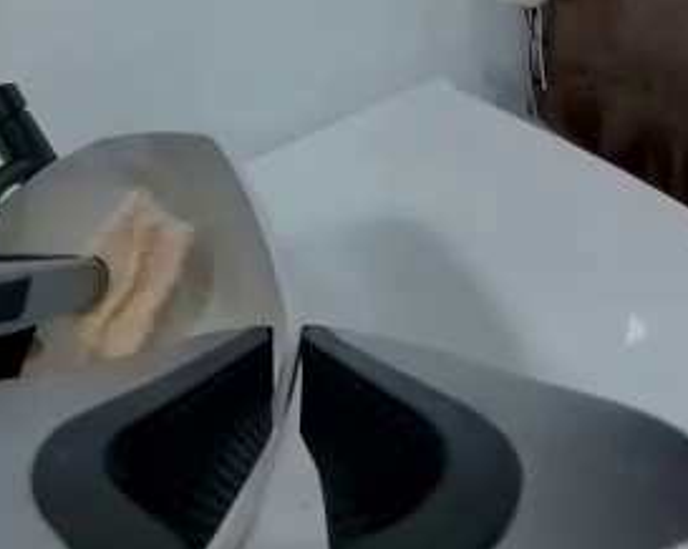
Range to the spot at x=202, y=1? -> 10.2 in
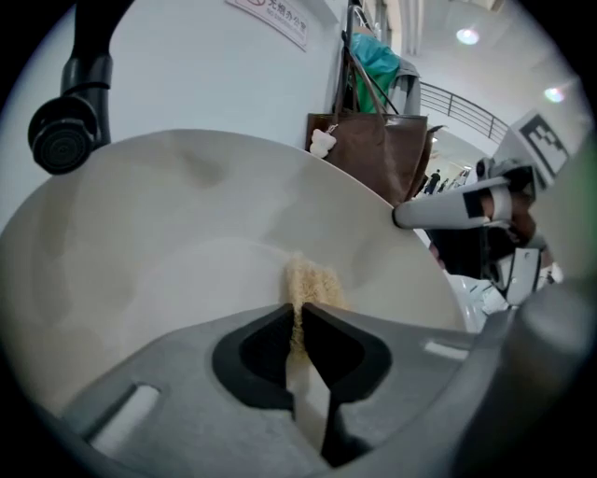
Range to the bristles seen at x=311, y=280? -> 5.0 in
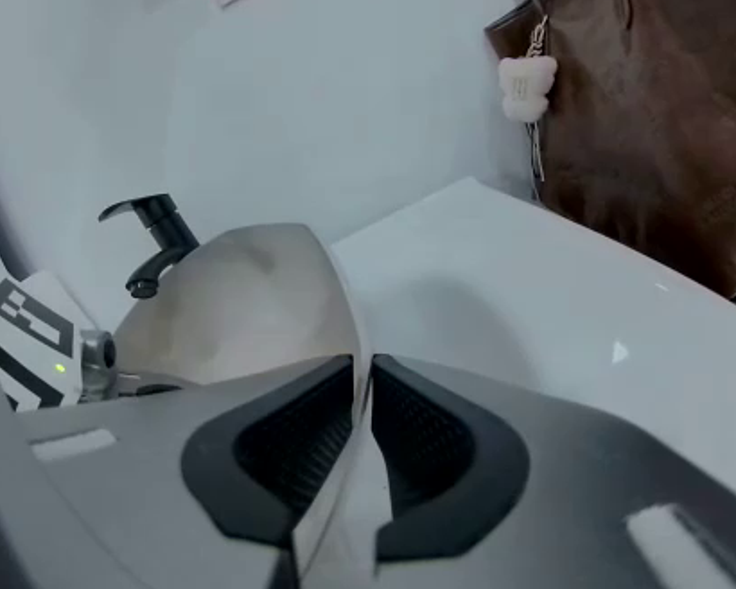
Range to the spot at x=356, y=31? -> 9.2 in
